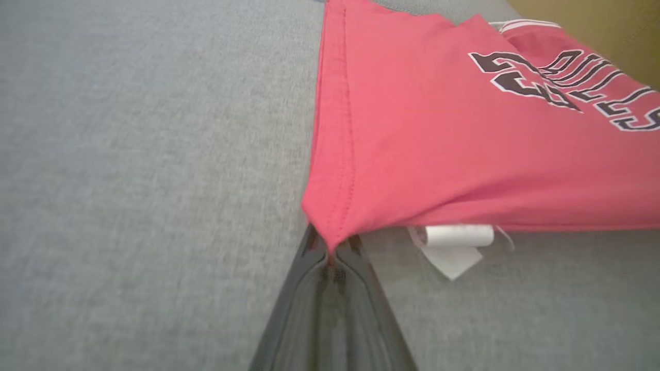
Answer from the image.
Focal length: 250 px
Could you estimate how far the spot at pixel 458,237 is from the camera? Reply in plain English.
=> The depth of the spot at pixel 458,237 is 10.0 centimeters.
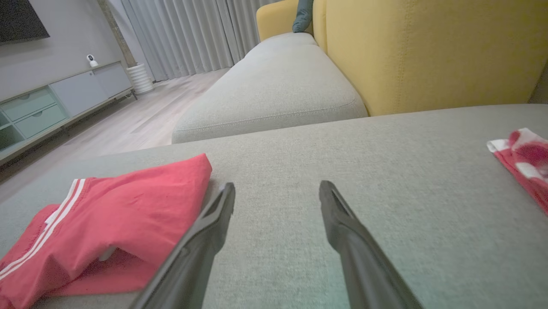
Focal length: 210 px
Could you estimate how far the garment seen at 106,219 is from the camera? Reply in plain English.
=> The depth of the garment seen at 106,219 is 17.0 centimeters.
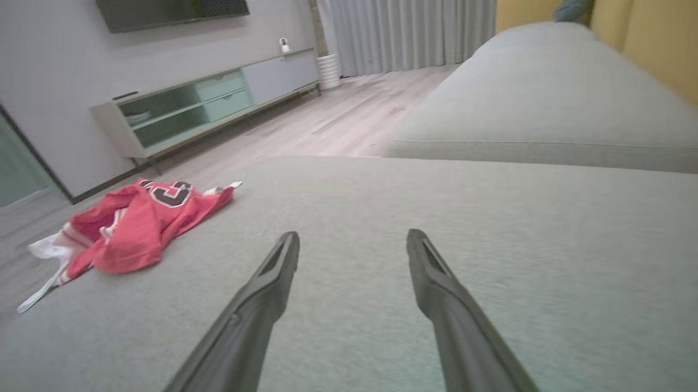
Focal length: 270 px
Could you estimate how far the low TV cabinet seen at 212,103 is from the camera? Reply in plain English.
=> The depth of the low TV cabinet seen at 212,103 is 203.5 centimeters.
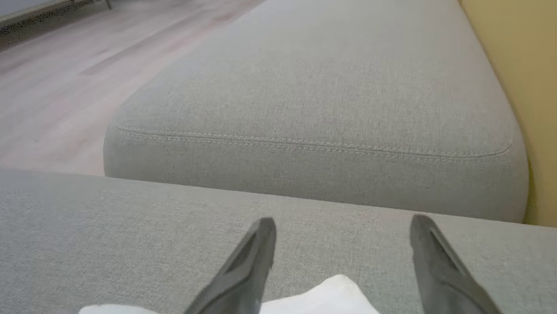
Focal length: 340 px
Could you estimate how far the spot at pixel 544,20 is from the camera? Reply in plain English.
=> The depth of the spot at pixel 544,20 is 40.4 centimeters.
